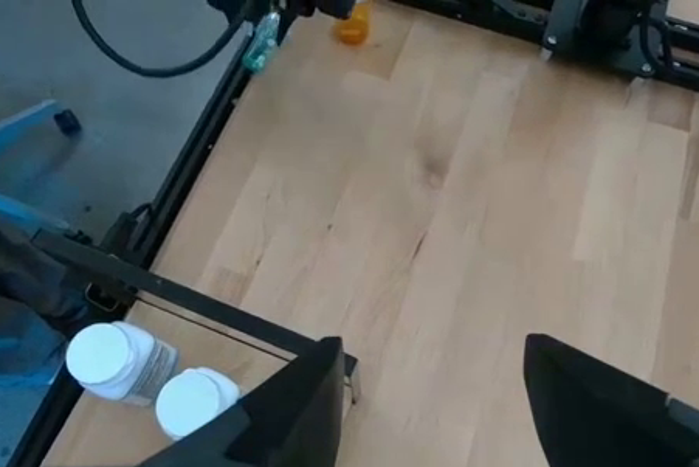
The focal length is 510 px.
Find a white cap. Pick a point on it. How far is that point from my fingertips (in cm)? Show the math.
Where the fingertips would meet: at (436, 363), depth ≈ 10.9 cm
White cap: at (98, 354), depth ≈ 31.9 cm
Ahead = object depth − fingertip depth = 31.9 − 10.9 = 21.0 cm
Right of the fingertips ≈ -19.4 cm
Down from the fingertips ≈ 3.0 cm
Distance = √(ahead² + right² + down²) = √(21.0² + (-19.4)² + 3.0²) = 28.7 cm
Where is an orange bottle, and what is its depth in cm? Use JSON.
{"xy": [349, 28], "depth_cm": 56.0}
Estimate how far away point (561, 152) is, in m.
0.535
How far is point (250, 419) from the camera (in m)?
0.069
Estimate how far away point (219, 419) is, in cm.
7.0
